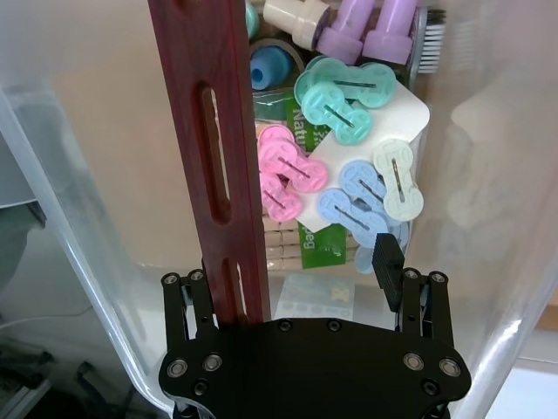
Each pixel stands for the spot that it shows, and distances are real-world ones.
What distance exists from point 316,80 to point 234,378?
15.2 cm

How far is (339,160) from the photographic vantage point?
0.224 meters

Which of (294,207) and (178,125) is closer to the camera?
(178,125)

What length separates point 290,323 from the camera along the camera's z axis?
0.124 metres

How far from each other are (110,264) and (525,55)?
9.85 inches

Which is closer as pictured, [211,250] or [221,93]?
[221,93]

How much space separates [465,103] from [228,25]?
193mm

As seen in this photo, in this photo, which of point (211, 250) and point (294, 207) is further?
point (294, 207)

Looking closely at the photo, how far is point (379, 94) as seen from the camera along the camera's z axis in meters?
0.197

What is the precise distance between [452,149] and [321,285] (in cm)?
14.2

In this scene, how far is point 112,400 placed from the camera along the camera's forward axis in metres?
1.952

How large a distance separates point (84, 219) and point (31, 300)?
6.340 ft

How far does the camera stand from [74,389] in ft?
6.593

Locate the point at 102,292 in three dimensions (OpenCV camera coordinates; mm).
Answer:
(-88, 42, 172)

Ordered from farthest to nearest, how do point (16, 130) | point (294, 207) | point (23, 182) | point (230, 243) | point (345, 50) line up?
point (23, 182) > point (294, 207) > point (345, 50) > point (16, 130) > point (230, 243)

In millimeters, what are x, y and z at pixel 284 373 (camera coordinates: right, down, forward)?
(2, 51, 107)

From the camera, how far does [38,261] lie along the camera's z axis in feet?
4.779

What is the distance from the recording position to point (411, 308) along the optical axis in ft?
0.455

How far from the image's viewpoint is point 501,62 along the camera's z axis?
19.2 centimetres

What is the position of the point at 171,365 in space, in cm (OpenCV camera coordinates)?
(-3.4, 5.0, 11.0)

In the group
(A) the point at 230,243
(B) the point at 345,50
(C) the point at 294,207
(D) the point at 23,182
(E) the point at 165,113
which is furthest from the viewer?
(D) the point at 23,182

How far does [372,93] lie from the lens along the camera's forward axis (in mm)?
197
